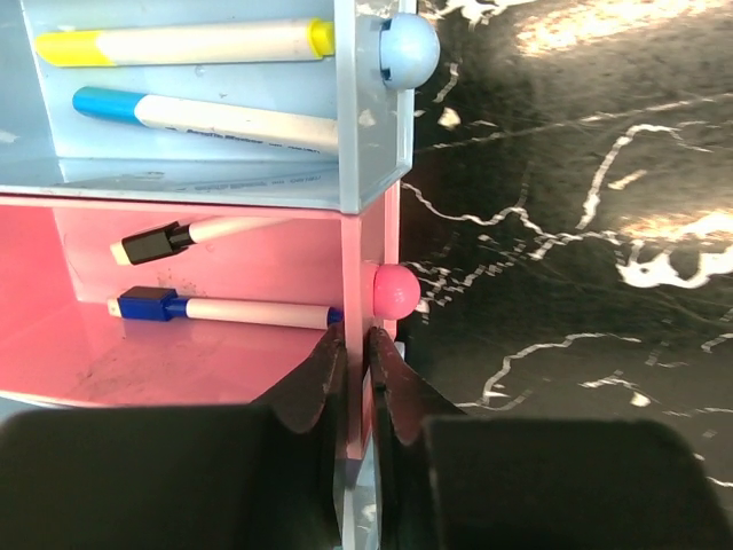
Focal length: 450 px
**Question:** What is the depth value of the spot at pixel (112, 354)? I need it in cm. Just the number.
**Answer:** 18.2

**Question:** The spot at pixel (299, 28) and the spot at pixel (187, 472): which of them is farther from the lens?
**Answer:** spot at pixel (299, 28)

**Question:** Tell me the distance between the camera and the spot at pixel (505, 70). I need it in cm. Just the number.
**Answer:** 15.0

**Question:** Compute the depth of the spot at pixel (442, 47) in camera coordinates. I need it in cm. Just the number.
**Answer:** 15.3

**Question:** How far into the scene is the spot at pixel (68, 48), counting from the camera? I need it in cm. Just the number.
**Answer:** 17.2

**Question:** How distant is the spot at pixel (458, 194) from the spot at pixel (187, 472)? I need it in cm. Just the number.
**Answer:** 15.4

